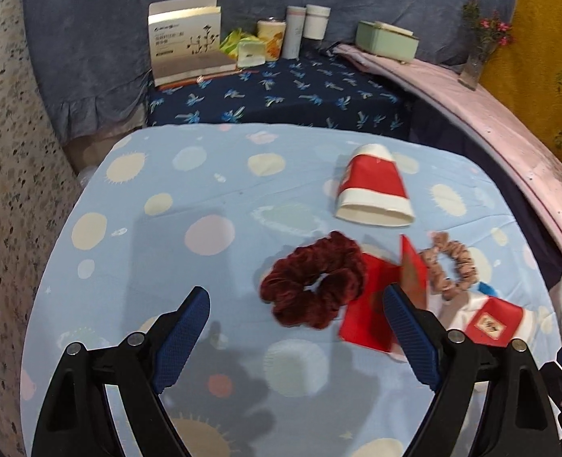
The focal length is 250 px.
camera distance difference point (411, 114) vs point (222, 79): 12.3 centimeters
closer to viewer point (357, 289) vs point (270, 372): point (270, 372)
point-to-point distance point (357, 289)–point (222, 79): 56.3 centimeters
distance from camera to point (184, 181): 27.0 centimeters
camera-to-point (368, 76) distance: 65.5 centimeters
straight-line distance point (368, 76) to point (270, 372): 82.3 centimeters
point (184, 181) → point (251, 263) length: 13.5 centimeters
